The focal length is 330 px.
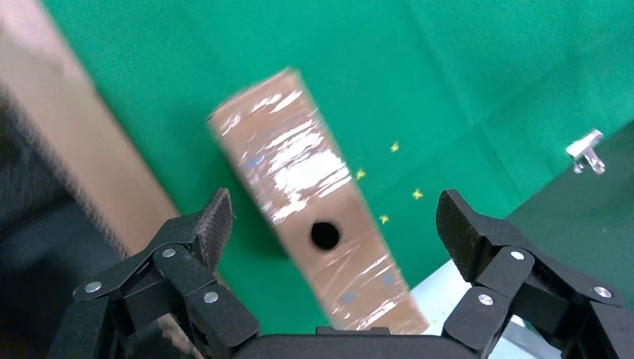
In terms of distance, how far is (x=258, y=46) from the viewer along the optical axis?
0.348 meters

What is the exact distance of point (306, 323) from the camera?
44.2 cm

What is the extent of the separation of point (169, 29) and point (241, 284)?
0.294 m

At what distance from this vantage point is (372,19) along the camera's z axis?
376 mm

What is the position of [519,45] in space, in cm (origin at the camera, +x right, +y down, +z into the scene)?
(27.8, -19.0, 44.3)

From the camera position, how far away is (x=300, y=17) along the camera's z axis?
35.3 cm

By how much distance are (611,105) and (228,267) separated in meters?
0.628

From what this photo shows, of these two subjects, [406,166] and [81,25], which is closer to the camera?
[81,25]

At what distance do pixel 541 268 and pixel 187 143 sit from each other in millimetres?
331

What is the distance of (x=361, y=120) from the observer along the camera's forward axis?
1.310 feet

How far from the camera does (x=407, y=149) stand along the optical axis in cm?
42.7

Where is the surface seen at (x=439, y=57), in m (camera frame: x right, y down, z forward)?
(0.155, -0.160, 0.412)

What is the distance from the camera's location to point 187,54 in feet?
1.084

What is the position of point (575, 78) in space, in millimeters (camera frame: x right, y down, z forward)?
(386, -157, 483)

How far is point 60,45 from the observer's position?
0.973 feet

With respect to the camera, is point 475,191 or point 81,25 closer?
point 81,25

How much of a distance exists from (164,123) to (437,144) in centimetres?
33.8

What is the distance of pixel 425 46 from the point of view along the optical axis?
0.402m

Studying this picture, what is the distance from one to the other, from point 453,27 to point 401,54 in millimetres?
80

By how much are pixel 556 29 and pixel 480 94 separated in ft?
0.495
